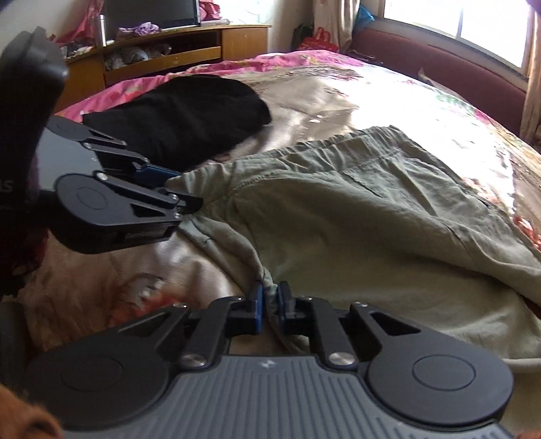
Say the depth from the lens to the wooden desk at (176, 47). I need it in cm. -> 101.4
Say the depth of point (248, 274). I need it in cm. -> 15.0
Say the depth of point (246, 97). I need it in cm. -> 32.1
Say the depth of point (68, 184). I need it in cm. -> 9.4
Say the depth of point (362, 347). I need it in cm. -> 6.8
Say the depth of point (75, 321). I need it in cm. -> 13.6
